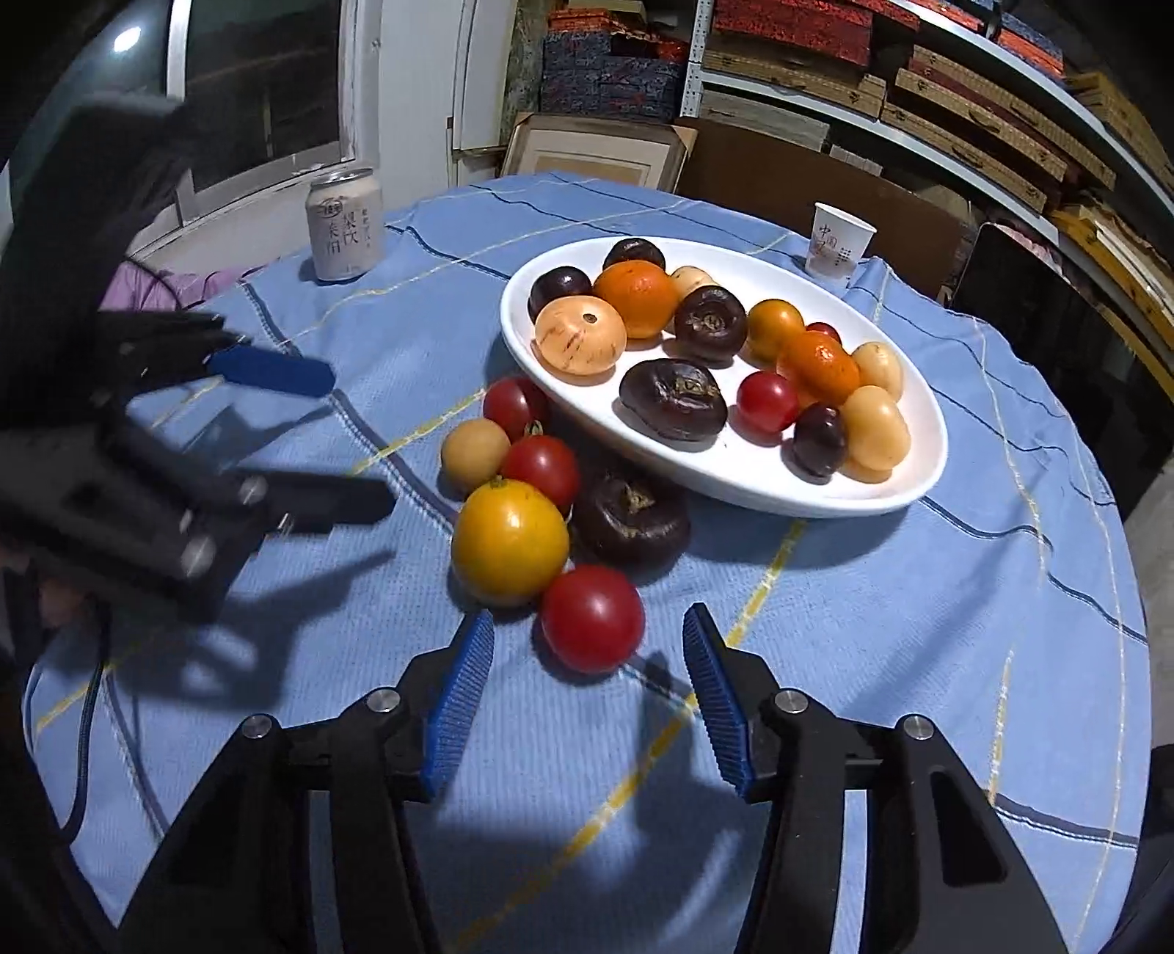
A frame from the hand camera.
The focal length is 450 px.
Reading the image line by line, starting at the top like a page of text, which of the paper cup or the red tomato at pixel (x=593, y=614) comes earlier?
The paper cup.
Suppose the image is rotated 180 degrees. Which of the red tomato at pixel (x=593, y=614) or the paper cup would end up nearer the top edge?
The red tomato.
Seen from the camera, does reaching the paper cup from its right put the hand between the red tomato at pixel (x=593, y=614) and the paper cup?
No.
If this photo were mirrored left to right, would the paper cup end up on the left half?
Yes.
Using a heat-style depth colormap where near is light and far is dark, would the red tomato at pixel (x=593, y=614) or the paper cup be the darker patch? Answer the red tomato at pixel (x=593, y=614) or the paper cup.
The paper cup.
